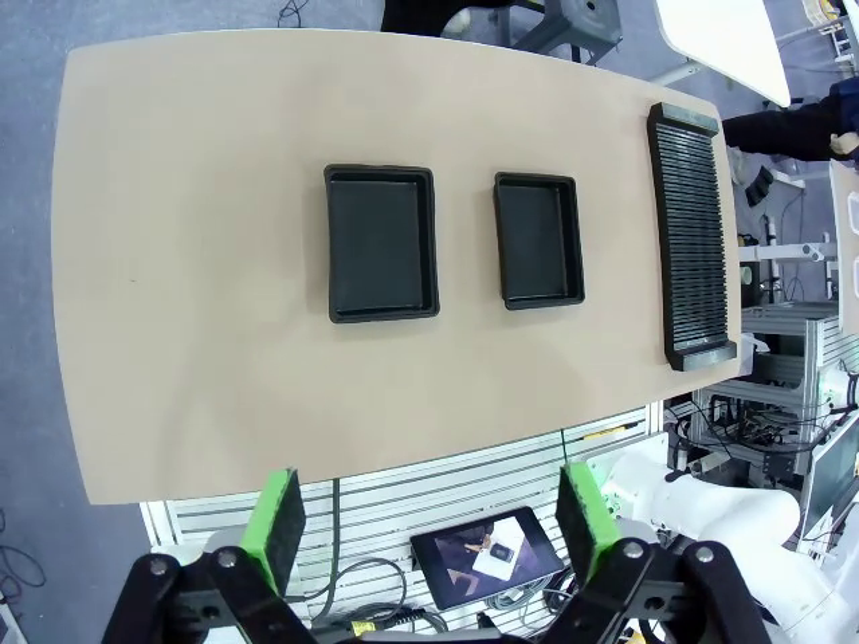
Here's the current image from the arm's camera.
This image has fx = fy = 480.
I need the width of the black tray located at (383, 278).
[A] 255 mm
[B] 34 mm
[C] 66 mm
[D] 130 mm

D

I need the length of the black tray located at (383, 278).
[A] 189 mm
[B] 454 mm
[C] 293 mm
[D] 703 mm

A

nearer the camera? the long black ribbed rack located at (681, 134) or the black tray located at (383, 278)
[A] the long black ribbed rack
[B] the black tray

B

